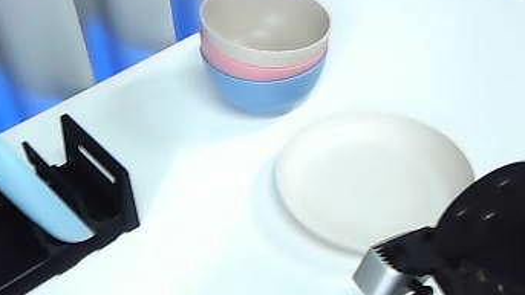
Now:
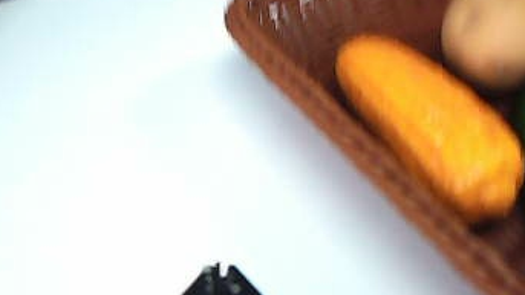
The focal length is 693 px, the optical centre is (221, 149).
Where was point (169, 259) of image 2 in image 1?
out of view
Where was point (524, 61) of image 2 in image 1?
out of view
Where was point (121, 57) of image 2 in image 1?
out of view
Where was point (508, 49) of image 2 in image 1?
out of view
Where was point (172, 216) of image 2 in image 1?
out of view
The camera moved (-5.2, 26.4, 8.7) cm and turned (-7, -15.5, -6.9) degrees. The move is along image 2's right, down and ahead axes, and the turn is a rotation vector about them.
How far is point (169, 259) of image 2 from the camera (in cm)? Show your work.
Same point in image 1: out of view, so can't triangulate
Depth ≈ 37.7 cm
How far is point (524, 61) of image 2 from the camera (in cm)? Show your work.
Same point in image 1: out of view, so can't triangulate
Depth ≈ 35.5 cm
